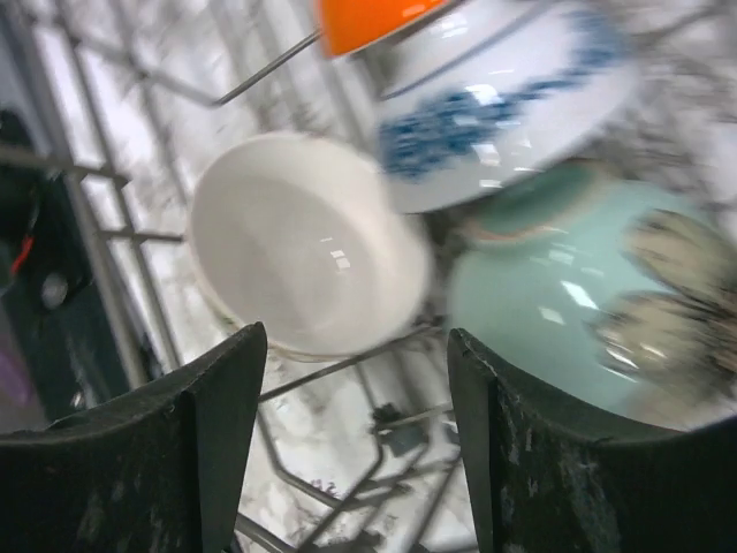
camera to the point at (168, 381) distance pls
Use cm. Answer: 9.7 cm.
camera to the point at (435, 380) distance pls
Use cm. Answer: 29.1 cm.
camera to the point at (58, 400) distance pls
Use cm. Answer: 41.0 cm.
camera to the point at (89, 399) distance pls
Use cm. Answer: 39.5 cm.
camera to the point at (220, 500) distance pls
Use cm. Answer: 10.5 cm.
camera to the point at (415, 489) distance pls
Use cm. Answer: 29.5 cm.
